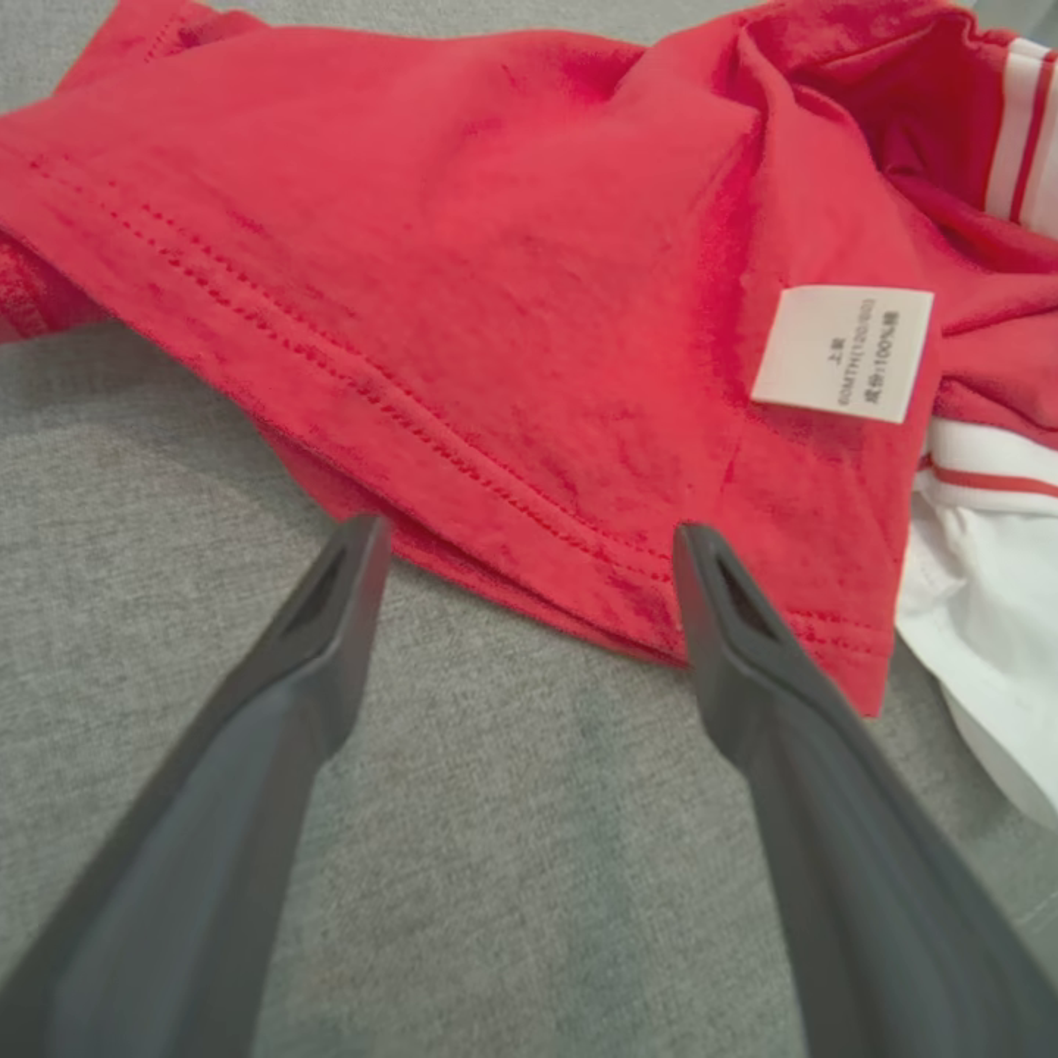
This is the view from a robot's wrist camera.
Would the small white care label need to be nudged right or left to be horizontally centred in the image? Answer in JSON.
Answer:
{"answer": "left"}
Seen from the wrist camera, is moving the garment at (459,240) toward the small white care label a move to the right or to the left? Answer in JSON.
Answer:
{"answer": "right"}
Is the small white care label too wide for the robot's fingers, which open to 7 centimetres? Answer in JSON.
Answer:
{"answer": false}
